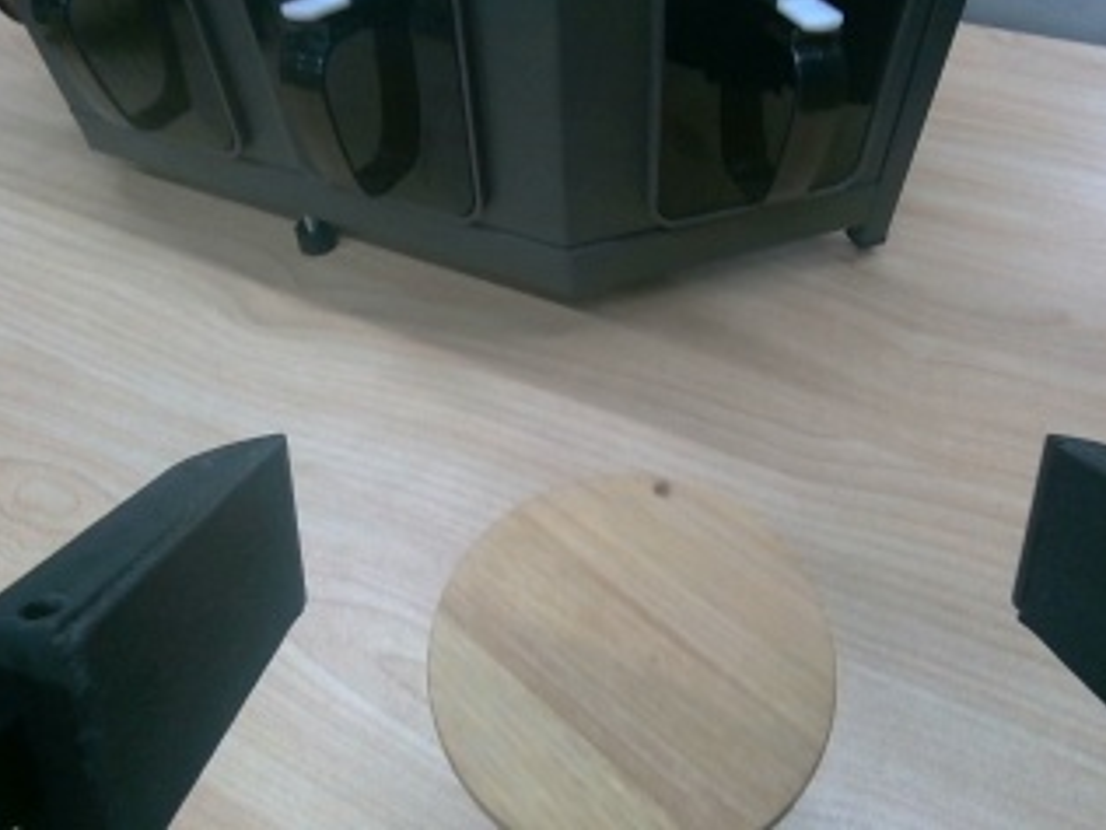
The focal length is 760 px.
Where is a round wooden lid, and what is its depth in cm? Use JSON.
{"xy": [635, 663], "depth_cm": 12.1}
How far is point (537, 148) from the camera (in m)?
0.227
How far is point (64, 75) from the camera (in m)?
0.310
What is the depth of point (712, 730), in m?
0.114
